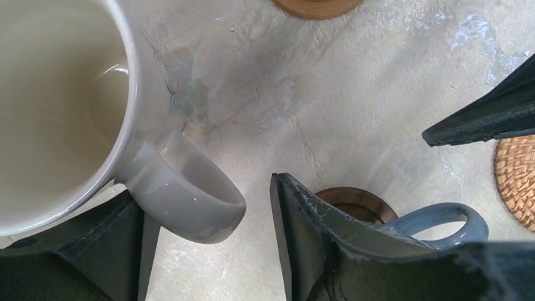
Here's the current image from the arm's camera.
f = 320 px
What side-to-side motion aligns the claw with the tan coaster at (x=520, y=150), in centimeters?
Something like 20.9 centimeters right.
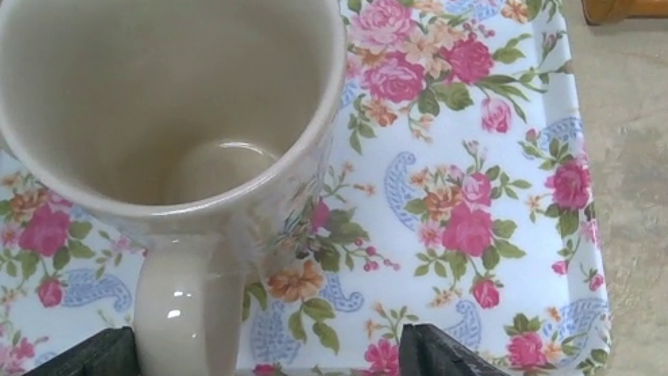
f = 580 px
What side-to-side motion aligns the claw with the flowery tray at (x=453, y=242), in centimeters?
Something like 8.0 centimeters right.
